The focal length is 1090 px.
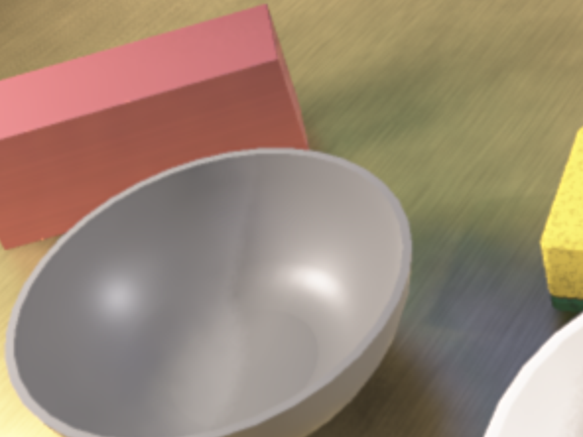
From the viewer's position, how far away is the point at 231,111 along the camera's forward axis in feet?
1.480

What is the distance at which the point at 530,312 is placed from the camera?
371mm

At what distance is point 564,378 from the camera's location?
28.3 centimetres

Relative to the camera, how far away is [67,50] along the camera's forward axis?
61.6 cm

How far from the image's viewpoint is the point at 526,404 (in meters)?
0.274

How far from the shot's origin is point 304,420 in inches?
12.33
